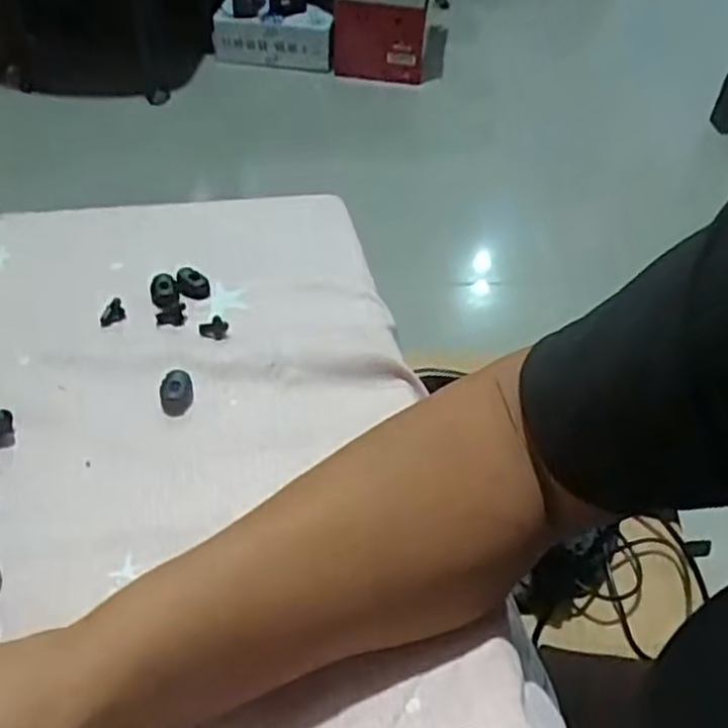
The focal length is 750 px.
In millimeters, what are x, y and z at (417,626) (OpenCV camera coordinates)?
(22, 109, 310)

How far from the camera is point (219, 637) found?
0.261m

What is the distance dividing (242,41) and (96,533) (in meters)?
1.629

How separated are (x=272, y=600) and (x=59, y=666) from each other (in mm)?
73

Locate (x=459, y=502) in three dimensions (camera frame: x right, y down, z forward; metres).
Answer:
(0.039, 0.057, 0.308)

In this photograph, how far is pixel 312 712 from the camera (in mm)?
297

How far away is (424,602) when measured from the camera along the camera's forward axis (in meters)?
0.306

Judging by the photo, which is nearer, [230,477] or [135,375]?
[230,477]

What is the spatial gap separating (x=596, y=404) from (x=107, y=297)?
0.307m

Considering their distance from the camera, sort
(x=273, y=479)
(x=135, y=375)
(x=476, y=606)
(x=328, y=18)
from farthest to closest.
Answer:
(x=328, y=18) → (x=135, y=375) → (x=273, y=479) → (x=476, y=606)

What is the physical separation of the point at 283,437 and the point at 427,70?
2090mm

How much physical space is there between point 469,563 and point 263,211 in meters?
0.327

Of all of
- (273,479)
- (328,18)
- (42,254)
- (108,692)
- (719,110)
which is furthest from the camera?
(328,18)

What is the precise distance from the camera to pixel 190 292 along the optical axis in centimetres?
47.3

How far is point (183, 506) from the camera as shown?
36.3cm

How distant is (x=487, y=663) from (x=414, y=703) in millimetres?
37

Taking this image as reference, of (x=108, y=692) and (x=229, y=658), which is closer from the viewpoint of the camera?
(x=108, y=692)

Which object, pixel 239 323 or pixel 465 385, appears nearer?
pixel 465 385

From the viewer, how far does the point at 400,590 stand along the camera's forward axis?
0.299 meters

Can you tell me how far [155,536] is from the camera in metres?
0.350

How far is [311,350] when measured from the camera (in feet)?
1.454

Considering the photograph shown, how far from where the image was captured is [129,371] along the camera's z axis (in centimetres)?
42.2

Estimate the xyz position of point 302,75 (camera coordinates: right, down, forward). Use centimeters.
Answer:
(-15.1, -71.4, 184.4)
